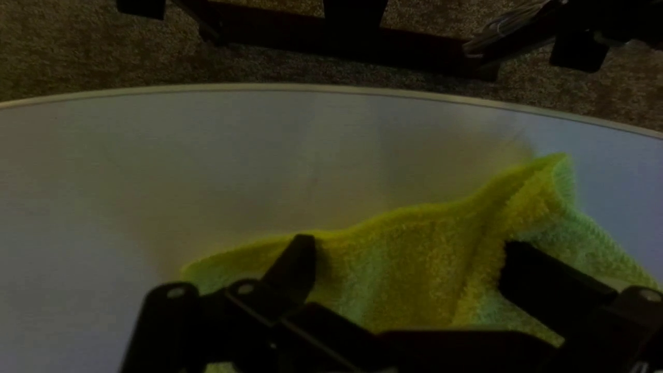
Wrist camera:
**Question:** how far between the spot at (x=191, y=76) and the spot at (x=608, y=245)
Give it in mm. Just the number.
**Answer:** 770

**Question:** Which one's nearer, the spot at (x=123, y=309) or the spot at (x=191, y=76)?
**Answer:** spot at (x=123, y=309)

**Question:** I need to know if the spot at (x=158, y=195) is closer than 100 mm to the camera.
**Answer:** Nope

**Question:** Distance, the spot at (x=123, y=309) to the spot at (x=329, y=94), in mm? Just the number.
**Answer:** 122

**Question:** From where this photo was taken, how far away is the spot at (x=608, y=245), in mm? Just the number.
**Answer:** 138

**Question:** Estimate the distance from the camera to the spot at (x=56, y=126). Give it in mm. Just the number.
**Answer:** 143

